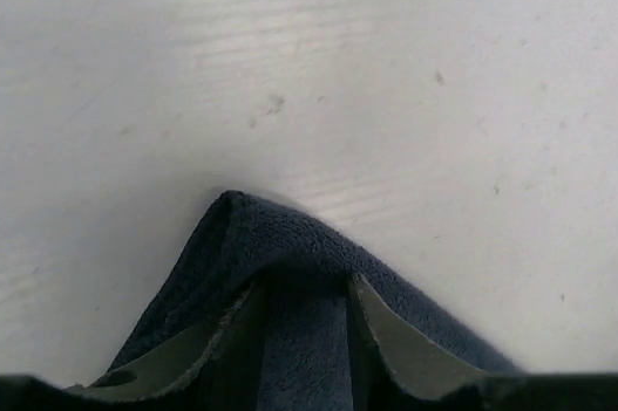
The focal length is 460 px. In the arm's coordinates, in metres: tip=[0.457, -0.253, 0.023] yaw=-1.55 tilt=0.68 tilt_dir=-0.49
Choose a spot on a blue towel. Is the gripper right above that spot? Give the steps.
Blue towel: pixel (248, 234)
Going straight down, the gripper lands at: (303, 273)
Offset right in the picture: about -0.019 m
Offset up in the picture: about 0.016 m
Picture right, in the arm's axes = (cos(yaw), sin(yaw)) = (cos(-1.55), sin(-1.55)) = (0.021, -1.000)
Picture up, in the arm's axes = (-sin(yaw), cos(yaw)) = (1.000, 0.021)
Move = offset right * picture right + offset up * picture up = -0.019 * (0.021, -1.000) + 0.016 * (1.000, 0.021) = (0.016, 0.019) m
Target = tip + move = (0.457, -0.253) + (0.016, 0.019) = (0.473, -0.234) m
Length of the move = sqrt(0.016^2 + 0.019^2) = 0.025 m
Lined up (within 0.02 m)? 0.025 >= 0.02, so no
